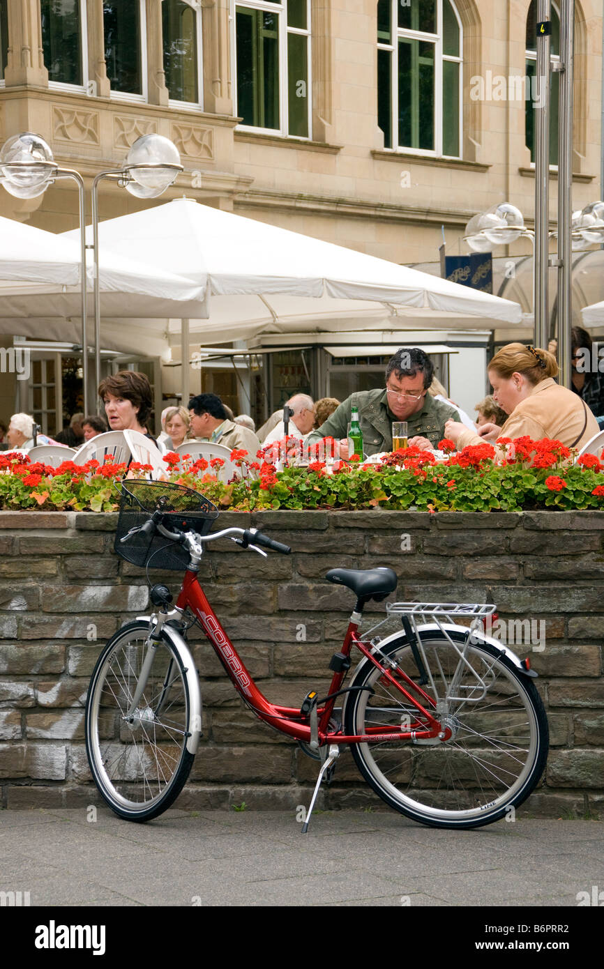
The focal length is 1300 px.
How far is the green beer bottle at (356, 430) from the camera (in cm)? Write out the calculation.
Opposite edges: (357, 407), (359, 461)
Physical size ≈ 27.2 cm
Size in the image = √((359 − 357)² + (461 − 407)²) = 54 px
Depth = focal length × physical size / size in the image = 1300 × 27.2 / 54 = 654.8 cm
